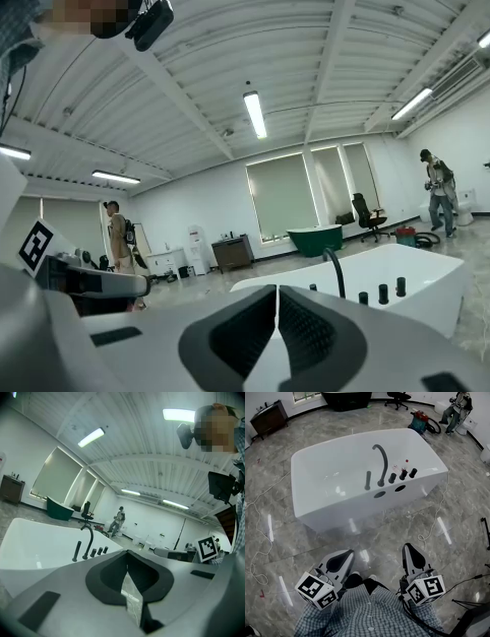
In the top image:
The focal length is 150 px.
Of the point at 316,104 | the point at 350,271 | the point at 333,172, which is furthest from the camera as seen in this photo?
the point at 333,172

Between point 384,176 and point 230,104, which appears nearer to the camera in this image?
point 230,104

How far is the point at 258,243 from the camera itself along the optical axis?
14.290 feet

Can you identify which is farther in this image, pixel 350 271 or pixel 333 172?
pixel 333 172

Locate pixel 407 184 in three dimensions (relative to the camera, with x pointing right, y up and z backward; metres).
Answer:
(4.995, 0.492, -3.196)

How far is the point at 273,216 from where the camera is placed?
4.477 m

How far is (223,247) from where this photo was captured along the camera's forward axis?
13.062 feet

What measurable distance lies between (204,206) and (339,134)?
464.3cm

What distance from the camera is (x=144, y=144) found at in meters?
3.217

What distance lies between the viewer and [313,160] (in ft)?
14.225

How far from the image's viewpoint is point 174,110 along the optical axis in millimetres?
2514

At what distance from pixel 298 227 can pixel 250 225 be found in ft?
4.690

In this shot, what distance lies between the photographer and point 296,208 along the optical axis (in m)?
4.360

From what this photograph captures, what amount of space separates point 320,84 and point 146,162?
4.436 metres

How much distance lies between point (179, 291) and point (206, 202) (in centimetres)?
260.6

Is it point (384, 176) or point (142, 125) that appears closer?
point (142, 125)

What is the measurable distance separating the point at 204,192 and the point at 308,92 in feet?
12.768

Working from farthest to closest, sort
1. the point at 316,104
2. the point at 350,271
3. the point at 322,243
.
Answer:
the point at 322,243
the point at 316,104
the point at 350,271

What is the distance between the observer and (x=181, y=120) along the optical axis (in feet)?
9.254

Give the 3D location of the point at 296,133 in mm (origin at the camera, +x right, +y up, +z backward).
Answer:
(1404, 1809, -4063)

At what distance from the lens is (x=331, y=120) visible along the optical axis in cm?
341.9

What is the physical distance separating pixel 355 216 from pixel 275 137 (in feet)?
10.849

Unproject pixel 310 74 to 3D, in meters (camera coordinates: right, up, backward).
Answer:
(0.990, 2.064, -2.061)
